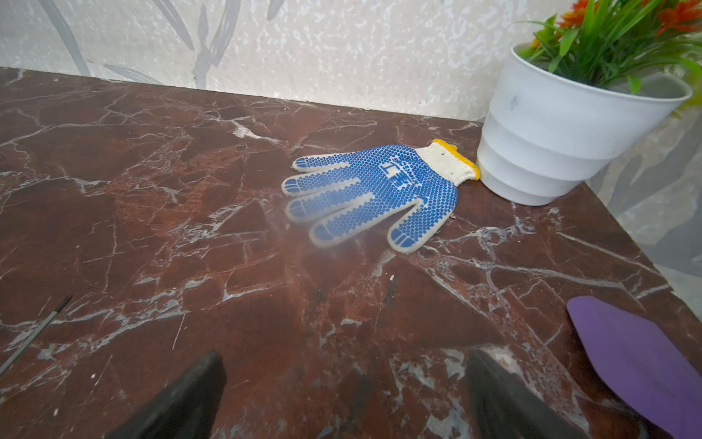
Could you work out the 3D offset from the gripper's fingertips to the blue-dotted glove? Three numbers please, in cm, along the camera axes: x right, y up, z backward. 1.5, 8.5, -16.9
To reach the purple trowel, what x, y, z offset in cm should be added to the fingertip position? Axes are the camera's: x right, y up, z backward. 17.9, -2.2, -7.2
